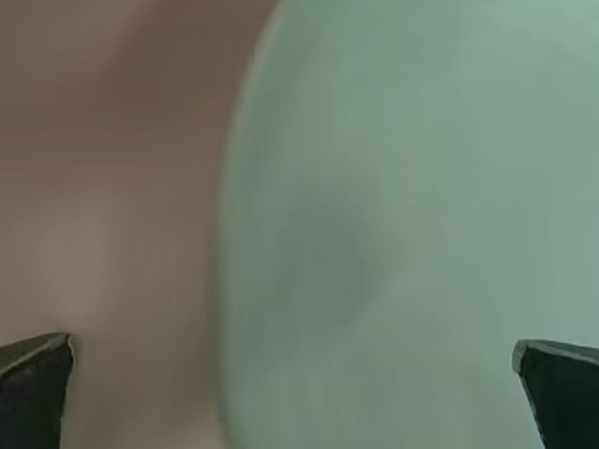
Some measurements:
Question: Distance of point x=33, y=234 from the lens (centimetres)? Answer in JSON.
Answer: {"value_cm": 10.2}

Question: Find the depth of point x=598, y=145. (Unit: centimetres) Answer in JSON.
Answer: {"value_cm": 18.3}

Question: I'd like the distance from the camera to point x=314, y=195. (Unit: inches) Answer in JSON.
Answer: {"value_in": 4.8}

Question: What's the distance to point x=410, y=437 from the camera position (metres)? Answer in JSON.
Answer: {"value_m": 0.121}

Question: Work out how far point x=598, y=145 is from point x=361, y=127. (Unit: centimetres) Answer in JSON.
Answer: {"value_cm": 8.3}

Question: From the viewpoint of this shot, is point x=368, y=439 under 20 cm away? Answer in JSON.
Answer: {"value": true}

